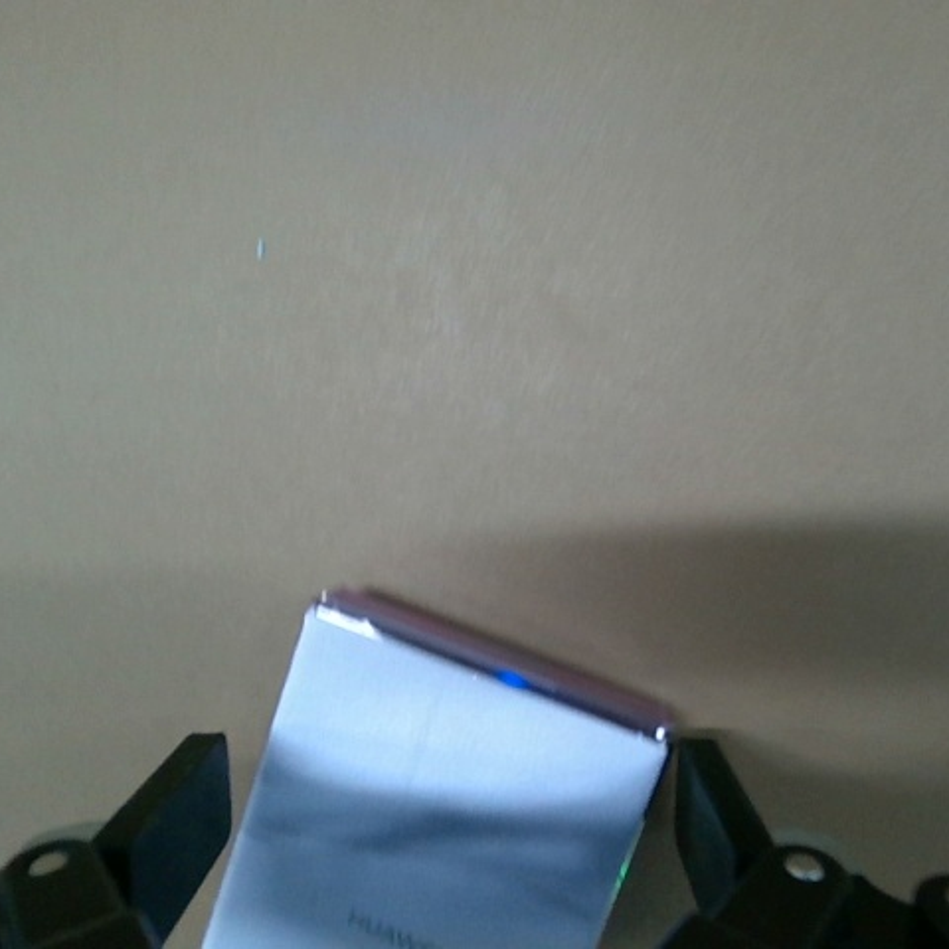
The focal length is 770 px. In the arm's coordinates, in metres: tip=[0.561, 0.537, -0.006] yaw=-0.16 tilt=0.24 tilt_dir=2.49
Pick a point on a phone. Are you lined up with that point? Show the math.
Phone: at (451, 795)
Spot straight below the gripper: (460, 756)
Error right in the image: about 0.004 m
Error up in the image: about 0.001 m
Image right, in the arm's axes = (cos(yaw), sin(yaw)) = (cos(-0.16), sin(-0.16)) = (0.987, -0.159)
Image up, in the arm's axes = (-sin(yaw), cos(yaw)) = (0.159, 0.987)
Move = error right * image right + error up * image up = 0.004 * (0.987, -0.159) + 0.001 * (0.159, 0.987) = (0.004, 0.000) m
New position = tip + move = (0.561, 0.537) + (0.004, 0.000) = (0.565, 0.537) m
Length of the move = sqrt(0.004^2 + 0.000^2) = 0.004 m
Lined up (within 0.02 m)? 0.004 < 0.02, so yes
